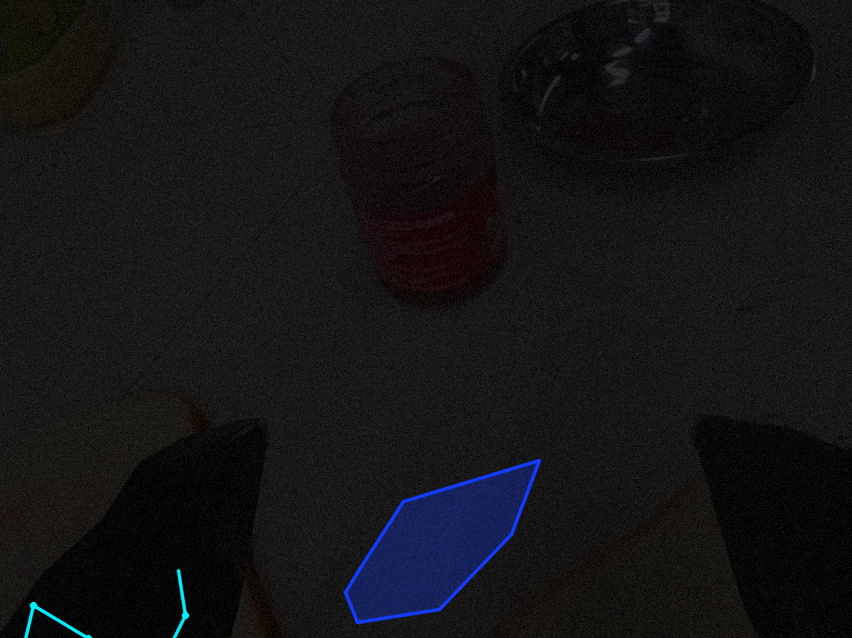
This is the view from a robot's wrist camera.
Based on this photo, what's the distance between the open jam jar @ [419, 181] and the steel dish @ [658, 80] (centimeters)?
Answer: 18.3 cm.
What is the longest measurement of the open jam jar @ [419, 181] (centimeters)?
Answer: 9.0 cm.
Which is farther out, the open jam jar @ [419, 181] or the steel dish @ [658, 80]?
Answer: The steel dish.
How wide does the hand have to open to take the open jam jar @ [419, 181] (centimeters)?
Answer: 5.5 cm.
